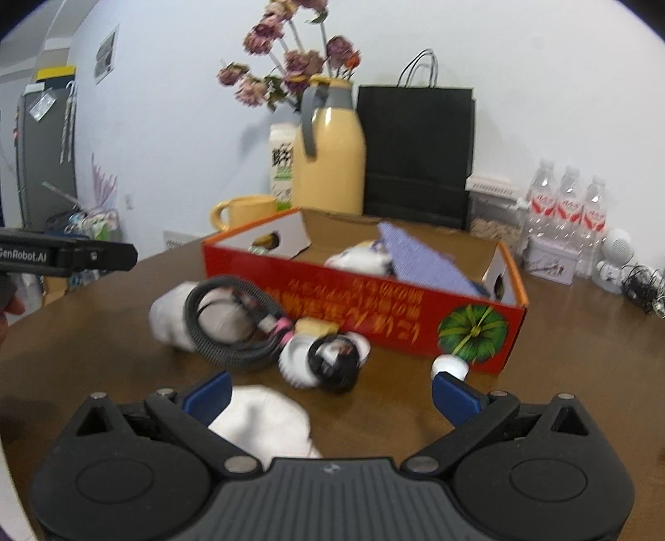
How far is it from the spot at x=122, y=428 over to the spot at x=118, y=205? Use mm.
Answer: Around 1913 mm, point to point.
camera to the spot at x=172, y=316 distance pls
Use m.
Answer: It's roughly 0.24 m from the lens.
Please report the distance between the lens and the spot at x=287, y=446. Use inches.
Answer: 7 in, roughly.
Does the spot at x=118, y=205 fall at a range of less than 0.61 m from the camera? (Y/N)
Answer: N
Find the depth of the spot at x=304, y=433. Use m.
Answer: Estimated at 0.18 m.
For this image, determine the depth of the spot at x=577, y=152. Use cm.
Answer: It's about 44 cm away.
